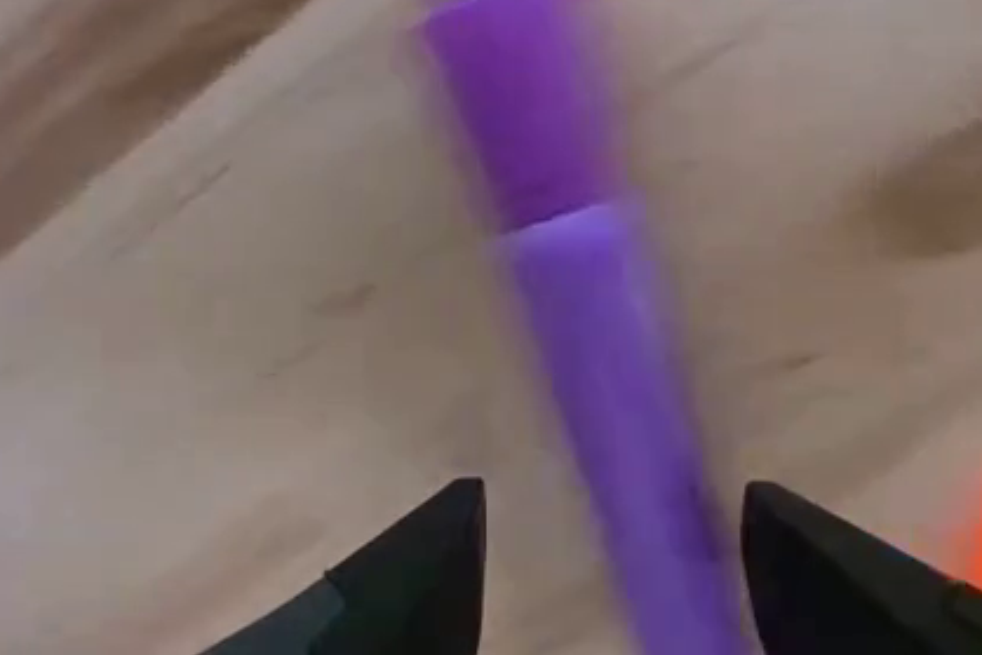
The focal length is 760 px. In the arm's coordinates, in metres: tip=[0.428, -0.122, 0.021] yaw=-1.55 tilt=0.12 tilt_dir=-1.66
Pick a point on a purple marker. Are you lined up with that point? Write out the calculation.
Purple marker: at (588, 407)
Where the gripper would land: (621, 507)
Offset right in the picture ≈ -0.006 m
Offset up in the picture ≈ 0.015 m
Picture right, in the arm's axes = (cos(yaw), sin(yaw)) = (cos(-1.55), sin(-1.55)) = (0.021, -1.000)
Picture up, in the arm's axes = (-sin(yaw), cos(yaw)) = (1.000, 0.021)
Move = offset right * picture right + offset up * picture up = -0.006 * (0.021, -1.000) + 0.015 * (1.000, 0.021) = (0.015, 0.006) m
Target = tip + move = (0.428, -0.122) + (0.015, 0.006) = (0.443, -0.116) m
Length of the move = sqrt(0.015^2 + 0.006^2) = 0.016 m
Lined up (within 0.02 m)? 0.016 < 0.02, so yes
